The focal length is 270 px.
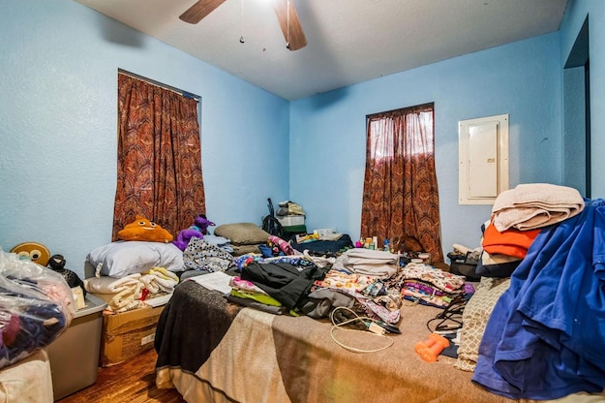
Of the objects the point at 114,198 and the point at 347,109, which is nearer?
the point at 114,198

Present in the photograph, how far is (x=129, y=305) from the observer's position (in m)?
1.96

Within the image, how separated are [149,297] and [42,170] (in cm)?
121

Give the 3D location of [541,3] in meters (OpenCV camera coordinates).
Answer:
(1.90, -1.57, 2.16)

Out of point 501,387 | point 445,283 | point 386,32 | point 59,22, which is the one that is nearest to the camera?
point 501,387

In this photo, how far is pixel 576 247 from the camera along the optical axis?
90 cm

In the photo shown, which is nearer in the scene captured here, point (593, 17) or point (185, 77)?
point (593, 17)

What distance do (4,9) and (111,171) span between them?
1203 millimetres

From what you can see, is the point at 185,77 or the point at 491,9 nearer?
the point at 491,9

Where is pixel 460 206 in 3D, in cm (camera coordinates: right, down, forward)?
(172, 6, 295)

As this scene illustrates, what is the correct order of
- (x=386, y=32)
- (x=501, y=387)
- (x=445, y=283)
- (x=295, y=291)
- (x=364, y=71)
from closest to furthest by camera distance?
(x=501, y=387) < (x=295, y=291) < (x=445, y=283) < (x=386, y=32) < (x=364, y=71)

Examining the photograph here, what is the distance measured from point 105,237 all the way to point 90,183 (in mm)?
464

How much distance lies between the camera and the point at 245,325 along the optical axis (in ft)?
4.23

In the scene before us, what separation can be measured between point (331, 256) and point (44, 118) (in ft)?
8.31

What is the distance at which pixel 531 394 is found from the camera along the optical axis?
77 centimetres

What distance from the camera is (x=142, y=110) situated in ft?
8.45

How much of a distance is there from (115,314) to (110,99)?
5.75 feet

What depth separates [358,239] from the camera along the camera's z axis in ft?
11.8

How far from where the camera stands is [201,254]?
8.23ft

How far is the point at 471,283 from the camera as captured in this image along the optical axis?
71.8 inches

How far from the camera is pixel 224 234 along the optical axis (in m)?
2.97

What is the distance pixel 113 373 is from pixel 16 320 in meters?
1.11

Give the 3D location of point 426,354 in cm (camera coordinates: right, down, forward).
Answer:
(44, 54, 96)
